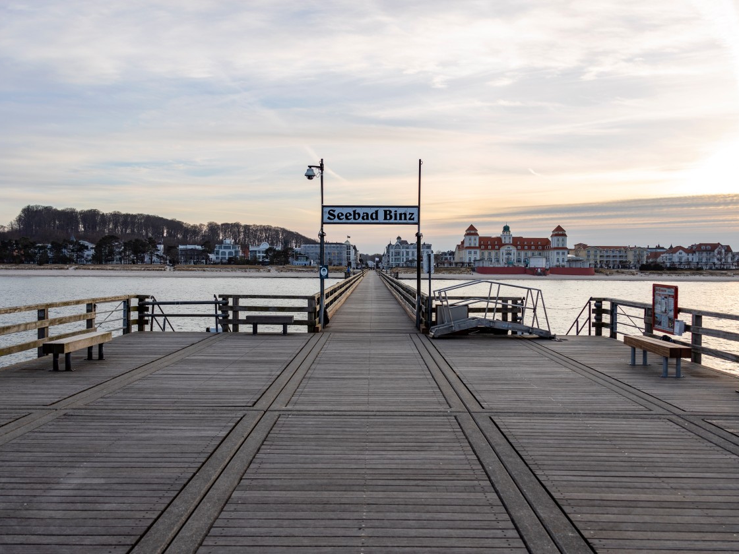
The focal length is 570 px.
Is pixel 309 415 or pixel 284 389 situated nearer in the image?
pixel 309 415

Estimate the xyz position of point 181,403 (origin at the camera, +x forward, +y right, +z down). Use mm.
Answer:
(7509, -2482, 1674)

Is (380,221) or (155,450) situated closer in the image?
(155,450)

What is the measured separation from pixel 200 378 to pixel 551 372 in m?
5.88

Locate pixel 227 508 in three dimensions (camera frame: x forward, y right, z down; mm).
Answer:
(4360, -1087, 1779)

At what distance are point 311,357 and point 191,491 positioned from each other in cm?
654

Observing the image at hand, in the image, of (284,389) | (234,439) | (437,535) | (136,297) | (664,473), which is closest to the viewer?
(437,535)

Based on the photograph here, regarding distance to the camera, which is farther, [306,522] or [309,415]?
[309,415]

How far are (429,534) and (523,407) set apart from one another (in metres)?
3.78

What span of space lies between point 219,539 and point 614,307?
41.4 feet

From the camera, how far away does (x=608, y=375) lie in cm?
951

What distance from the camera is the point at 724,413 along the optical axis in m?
7.10

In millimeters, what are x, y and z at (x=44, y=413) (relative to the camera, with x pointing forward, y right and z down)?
(6904, -3943, 1664)

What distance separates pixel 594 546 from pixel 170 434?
436 cm

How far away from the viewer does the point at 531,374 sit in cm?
955

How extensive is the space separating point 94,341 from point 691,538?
9521 mm

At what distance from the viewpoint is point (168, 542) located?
12.6ft

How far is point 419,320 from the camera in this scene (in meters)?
16.3

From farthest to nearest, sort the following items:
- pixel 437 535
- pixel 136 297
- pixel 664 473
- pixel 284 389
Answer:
pixel 136 297
pixel 284 389
pixel 664 473
pixel 437 535

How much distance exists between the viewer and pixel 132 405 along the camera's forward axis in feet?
24.2

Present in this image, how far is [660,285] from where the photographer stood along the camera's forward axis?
474 inches

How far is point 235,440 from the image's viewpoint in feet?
19.6

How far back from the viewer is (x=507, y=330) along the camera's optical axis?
1498 cm
